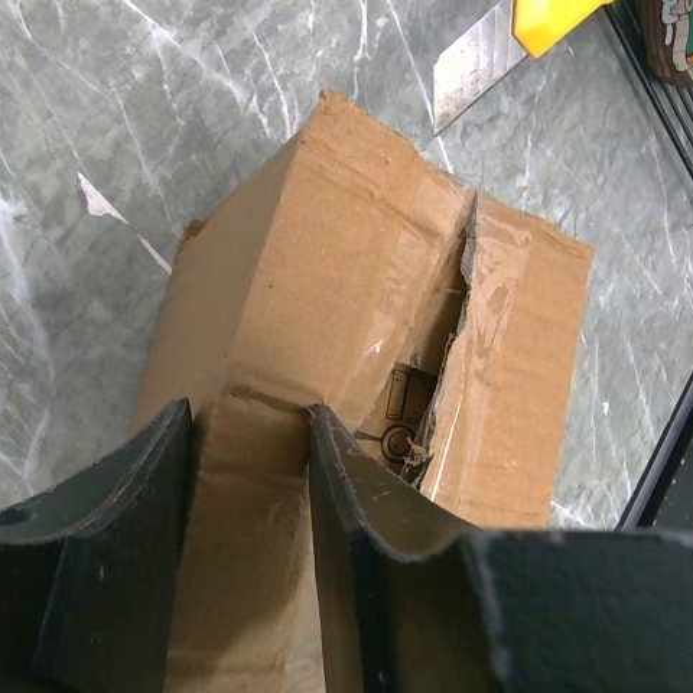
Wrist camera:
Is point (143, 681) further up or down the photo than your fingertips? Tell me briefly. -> In the photo, point (143, 681) appears further down.
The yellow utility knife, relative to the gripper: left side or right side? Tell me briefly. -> With respect to the fingers, the yellow utility knife is located on the right.
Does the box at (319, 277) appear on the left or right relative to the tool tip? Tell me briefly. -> For alignment with the box at (319, 277), the direction of travel is right.
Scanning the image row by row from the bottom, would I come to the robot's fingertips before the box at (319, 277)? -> Yes.
